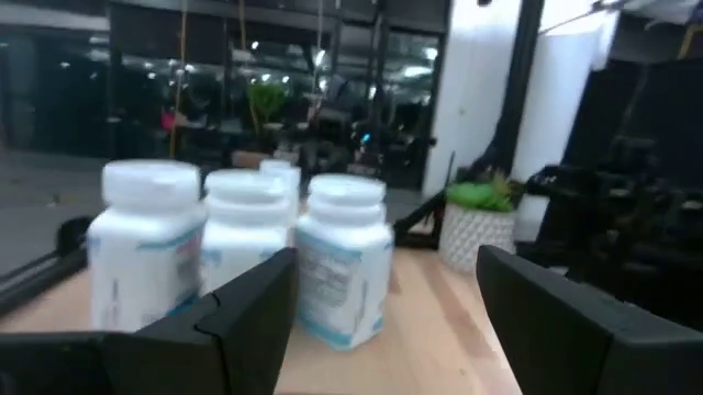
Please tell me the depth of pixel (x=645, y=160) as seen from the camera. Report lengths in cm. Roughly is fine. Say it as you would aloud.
sixty-eight centimetres
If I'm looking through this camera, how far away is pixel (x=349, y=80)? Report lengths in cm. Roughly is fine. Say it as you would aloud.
three hundred eighty-nine centimetres
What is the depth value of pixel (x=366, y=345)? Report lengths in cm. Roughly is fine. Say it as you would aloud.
nineteen centimetres
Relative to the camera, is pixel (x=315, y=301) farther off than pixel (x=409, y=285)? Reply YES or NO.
NO
